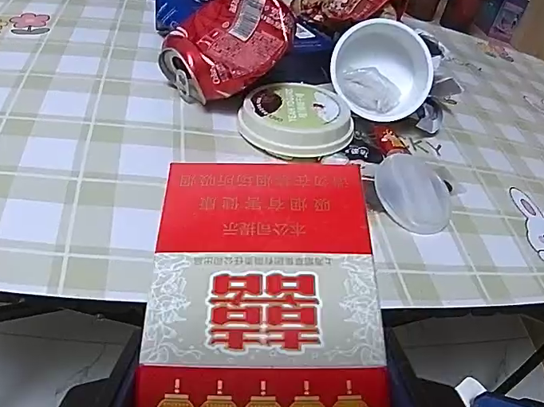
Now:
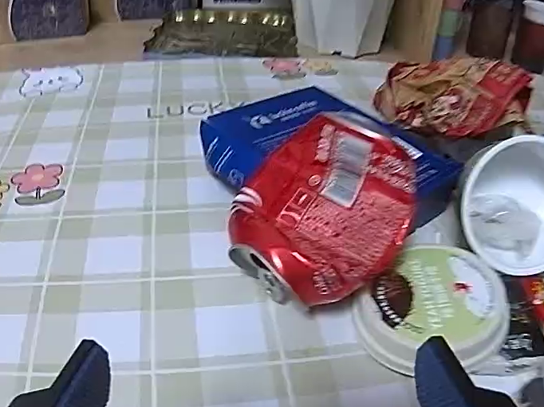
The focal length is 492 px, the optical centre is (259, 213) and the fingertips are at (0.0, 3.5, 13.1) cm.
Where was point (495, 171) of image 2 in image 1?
[366, 49]
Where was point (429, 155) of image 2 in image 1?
[321, 37]
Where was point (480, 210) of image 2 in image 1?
[349, 74]
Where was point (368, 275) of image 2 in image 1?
[248, 78]
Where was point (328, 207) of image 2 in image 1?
[231, 40]
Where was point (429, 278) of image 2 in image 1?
[296, 98]
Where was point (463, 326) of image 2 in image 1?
[311, 124]
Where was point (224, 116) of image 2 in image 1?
out of view
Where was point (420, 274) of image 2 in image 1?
[291, 95]
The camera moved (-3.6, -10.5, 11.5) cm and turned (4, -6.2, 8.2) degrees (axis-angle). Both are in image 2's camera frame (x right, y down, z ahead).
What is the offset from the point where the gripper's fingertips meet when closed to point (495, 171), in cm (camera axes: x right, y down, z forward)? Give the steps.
In image 1: (366, 49)
Lens distortion: too large to triangulate
Estimated depth ≈ 28.6 cm
Right of the camera ≈ 15.0 cm
Down from the camera ≈ -2.7 cm
Offset = (right, down, depth) - fingertips = (15.0, -2.7, 28.6) - (0.0, 3.5, 13.1) = (15.0, -6.2, 15.5) cm
Is that point where the fingertips would close? no
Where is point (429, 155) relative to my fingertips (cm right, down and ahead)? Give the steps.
In image 1: (321, 37)
Lens distortion: too large to triangulate
Estimated depth ≈ 32.9 cm
Right of the camera ≈ 12.0 cm
Down from the camera ≈ -4.0 cm
Offset = (right, down, depth) - fingertips = (12.0, -4.0, 32.9) - (0.0, 3.5, 13.1) = (12.0, -7.5, 19.8) cm
Is that point where the fingertips would close? no
